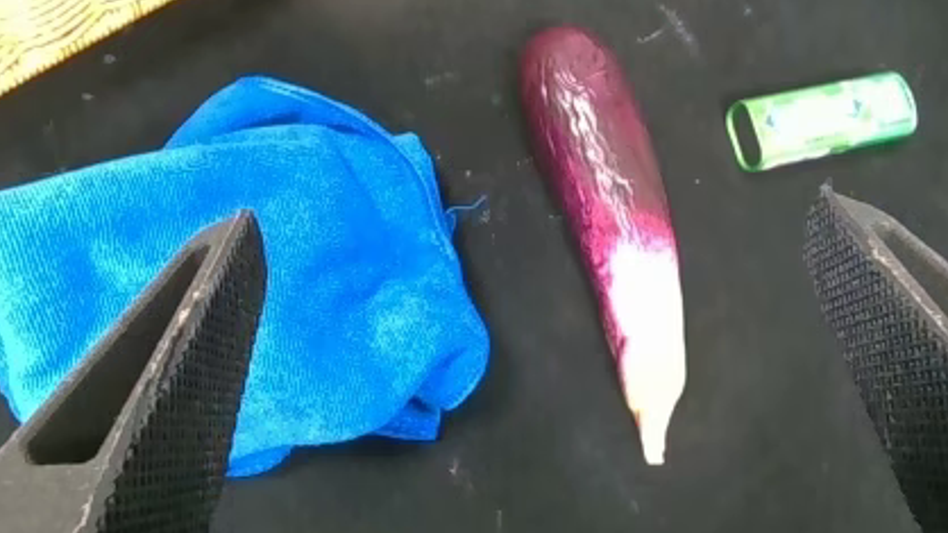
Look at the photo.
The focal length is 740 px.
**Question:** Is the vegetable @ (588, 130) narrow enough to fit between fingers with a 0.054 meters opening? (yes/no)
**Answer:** yes

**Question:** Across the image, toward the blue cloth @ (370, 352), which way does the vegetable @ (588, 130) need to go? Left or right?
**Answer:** left

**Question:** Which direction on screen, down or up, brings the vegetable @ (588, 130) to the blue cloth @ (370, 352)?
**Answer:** down

